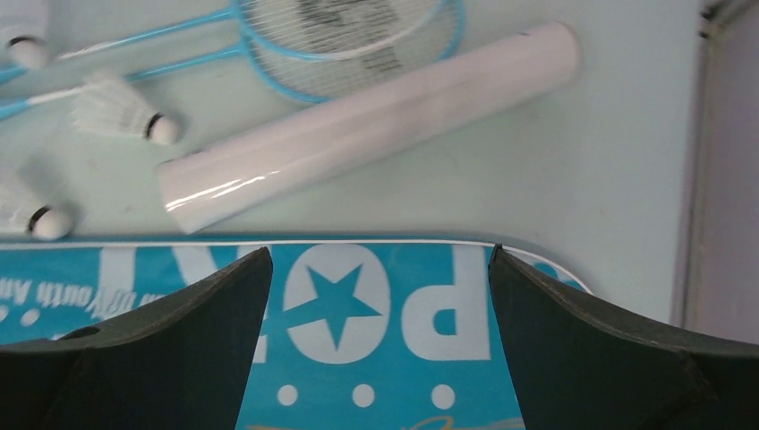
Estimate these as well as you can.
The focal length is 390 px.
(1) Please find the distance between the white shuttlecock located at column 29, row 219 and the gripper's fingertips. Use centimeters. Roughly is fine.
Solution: About 35 cm straight-line.
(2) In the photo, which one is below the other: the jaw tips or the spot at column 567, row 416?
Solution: The spot at column 567, row 416 appears below the jaw tips in the photo.
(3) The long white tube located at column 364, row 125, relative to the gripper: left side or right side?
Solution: I'm going with left.
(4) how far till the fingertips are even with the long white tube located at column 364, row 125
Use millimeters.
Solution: Close to 193 mm.
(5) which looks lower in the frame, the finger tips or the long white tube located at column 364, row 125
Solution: In the frame, the finger tips appear lower than the long white tube located at column 364, row 125.
